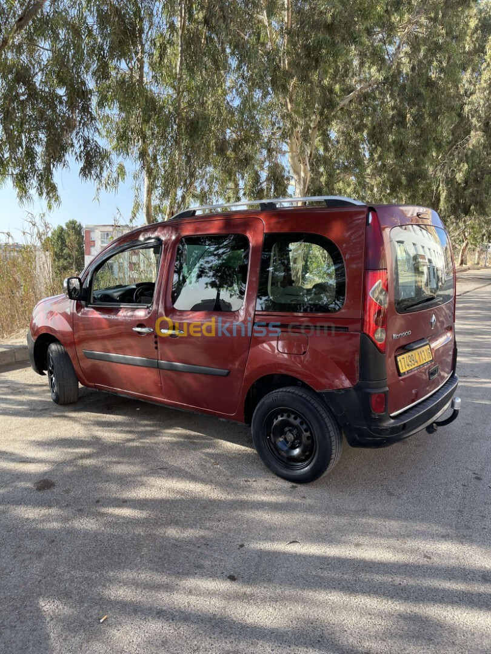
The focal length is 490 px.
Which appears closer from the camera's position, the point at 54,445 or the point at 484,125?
the point at 54,445

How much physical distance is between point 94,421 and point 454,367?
3430 millimetres

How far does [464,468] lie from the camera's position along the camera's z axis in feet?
12.1

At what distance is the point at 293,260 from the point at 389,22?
41.7ft

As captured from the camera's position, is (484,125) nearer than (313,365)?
No

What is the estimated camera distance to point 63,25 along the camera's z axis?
691 centimetres

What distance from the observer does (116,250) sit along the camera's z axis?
4.65 m

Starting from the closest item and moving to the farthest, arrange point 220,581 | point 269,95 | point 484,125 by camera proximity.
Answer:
1. point 220,581
2. point 269,95
3. point 484,125

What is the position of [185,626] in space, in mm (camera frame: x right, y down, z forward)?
(-268, 1331, 2154)

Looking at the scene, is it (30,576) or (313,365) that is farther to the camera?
(313,365)

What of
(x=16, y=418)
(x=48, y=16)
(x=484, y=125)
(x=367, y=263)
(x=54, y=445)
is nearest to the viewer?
(x=367, y=263)

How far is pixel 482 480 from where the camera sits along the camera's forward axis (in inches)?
137

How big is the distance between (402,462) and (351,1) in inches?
433

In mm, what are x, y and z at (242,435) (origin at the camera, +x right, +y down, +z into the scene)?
(-30, 987, 4402)

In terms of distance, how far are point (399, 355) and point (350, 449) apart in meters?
1.22

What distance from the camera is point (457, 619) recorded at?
2.17 m

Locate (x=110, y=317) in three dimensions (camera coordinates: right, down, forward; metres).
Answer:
(-1.26, -0.09, 4.52)

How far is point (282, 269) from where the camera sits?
346 centimetres

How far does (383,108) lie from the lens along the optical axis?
14.5 m

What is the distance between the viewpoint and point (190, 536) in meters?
2.84

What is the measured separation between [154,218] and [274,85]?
13.1 ft

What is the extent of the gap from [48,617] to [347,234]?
2.62 m

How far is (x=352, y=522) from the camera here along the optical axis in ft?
9.78
